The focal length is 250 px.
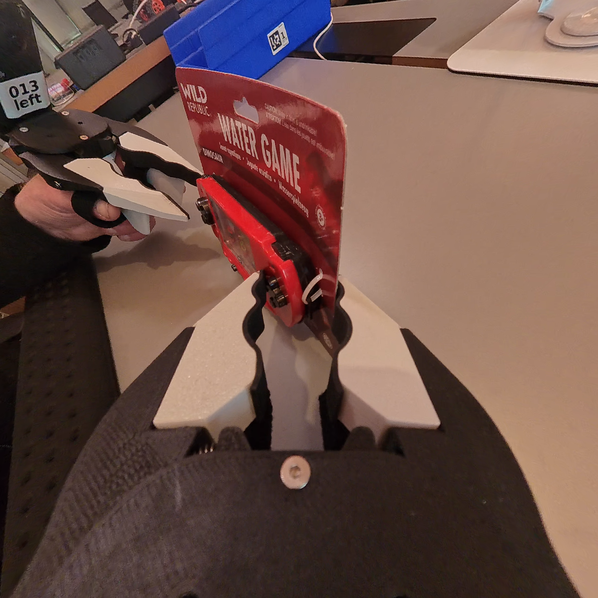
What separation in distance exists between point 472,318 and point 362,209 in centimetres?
13.6

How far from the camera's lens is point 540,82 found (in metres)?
0.241

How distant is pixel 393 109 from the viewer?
0.984ft

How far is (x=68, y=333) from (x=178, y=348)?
0.283 m

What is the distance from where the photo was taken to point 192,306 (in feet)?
0.844

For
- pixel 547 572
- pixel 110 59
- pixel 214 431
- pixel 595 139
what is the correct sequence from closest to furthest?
1. pixel 547 572
2. pixel 214 431
3. pixel 595 139
4. pixel 110 59

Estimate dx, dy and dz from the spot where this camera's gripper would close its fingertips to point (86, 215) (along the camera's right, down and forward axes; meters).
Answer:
(-0.191, -0.060, 0.073)

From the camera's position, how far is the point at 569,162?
0.627 ft

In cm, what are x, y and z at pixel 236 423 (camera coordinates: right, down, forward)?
(-1.7, 3.4, 6.9)

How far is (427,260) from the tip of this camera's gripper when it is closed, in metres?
0.108

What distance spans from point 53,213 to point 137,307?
0.117 m

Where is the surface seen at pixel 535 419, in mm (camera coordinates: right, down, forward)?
(122, 63, 130)

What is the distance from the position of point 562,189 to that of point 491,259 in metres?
0.078

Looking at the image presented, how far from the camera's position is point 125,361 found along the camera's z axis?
25.2 cm

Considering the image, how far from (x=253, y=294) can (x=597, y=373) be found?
0.181 metres

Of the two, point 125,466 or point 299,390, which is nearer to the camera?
point 125,466

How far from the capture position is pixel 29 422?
225 mm

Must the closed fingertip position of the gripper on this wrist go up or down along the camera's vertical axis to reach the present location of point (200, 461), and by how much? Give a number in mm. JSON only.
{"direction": "down", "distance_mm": 48}

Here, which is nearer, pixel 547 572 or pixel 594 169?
pixel 547 572

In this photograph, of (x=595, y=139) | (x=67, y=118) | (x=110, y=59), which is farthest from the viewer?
(x=110, y=59)

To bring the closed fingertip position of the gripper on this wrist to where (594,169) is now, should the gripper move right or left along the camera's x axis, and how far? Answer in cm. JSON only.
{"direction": "right", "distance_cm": 21.3}

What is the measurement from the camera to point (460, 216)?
0.201 m

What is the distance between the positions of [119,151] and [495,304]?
0.338 meters

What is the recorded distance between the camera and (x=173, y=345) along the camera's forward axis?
3.31 inches

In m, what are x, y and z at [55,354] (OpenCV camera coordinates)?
(-0.252, 0.057, 0.259)

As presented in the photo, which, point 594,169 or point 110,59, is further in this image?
point 110,59

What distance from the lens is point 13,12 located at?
0.168 meters
